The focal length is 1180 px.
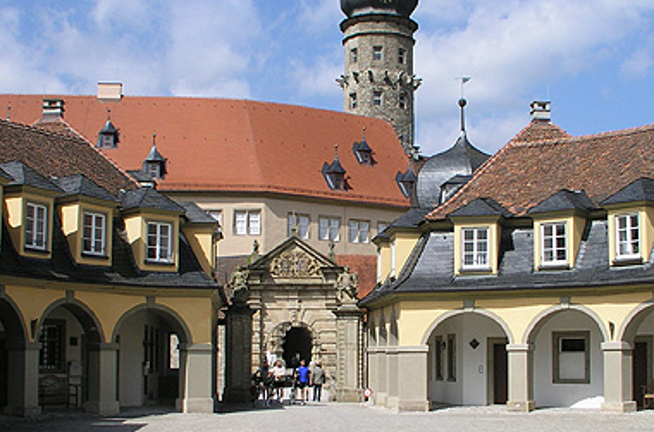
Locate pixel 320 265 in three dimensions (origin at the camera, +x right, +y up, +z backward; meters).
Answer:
(-0.23, -1.89, -44.44)

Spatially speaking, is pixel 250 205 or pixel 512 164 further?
pixel 250 205

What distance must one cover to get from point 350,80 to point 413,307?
48.8m

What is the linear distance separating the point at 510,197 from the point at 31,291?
13.9 m

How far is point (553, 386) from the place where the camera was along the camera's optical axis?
3279cm

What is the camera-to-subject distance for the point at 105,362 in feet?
98.0

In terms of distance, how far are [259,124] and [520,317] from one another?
35.3 metres

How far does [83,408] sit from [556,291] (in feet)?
41.4

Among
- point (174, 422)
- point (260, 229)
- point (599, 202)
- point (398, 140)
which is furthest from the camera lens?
point (398, 140)

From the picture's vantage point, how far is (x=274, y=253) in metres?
44.4

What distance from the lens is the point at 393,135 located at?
2837 inches

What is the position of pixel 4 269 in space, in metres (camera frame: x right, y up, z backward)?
(-7.01, -1.16, -25.79)

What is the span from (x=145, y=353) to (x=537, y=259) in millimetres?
12116

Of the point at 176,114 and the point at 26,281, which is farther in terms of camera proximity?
the point at 176,114

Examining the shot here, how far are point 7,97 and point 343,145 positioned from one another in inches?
732

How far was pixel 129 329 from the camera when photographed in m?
32.9

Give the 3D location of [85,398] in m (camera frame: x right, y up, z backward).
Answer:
(-6.32, -4.77, -30.87)

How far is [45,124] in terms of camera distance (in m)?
41.2

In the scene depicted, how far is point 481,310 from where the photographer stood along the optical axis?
31.9 m

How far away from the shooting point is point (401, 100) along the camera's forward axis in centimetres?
7922

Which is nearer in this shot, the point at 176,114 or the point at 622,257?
the point at 622,257

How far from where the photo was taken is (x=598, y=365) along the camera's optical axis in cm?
3211

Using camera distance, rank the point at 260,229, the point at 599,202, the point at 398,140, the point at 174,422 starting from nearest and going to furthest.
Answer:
1. the point at 174,422
2. the point at 599,202
3. the point at 260,229
4. the point at 398,140
